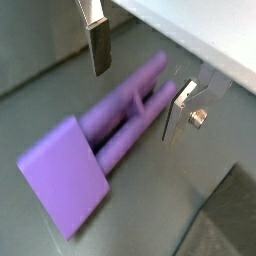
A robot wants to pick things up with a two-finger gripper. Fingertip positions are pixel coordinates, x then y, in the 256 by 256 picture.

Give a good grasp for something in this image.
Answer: [[22, 215], [102, 139]]

